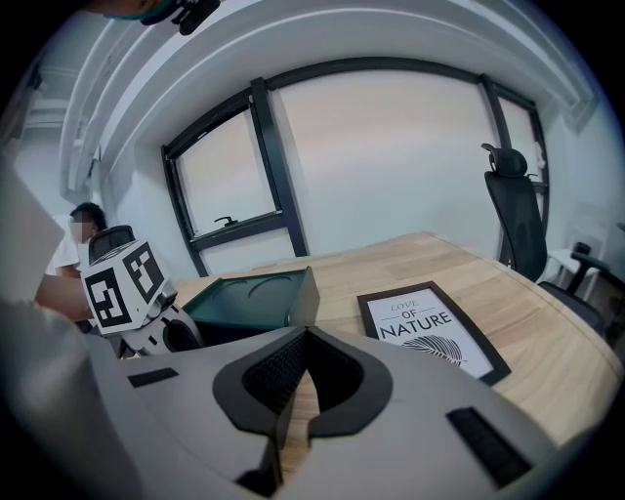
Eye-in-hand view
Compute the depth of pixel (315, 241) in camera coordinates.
about 90.7 centimeters
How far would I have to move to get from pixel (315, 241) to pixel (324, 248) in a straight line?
about 7.0 centimeters
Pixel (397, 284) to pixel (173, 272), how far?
about 129.7 centimeters
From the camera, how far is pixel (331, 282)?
about 35.4 centimeters
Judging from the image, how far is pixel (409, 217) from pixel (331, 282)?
about 75.1 centimeters
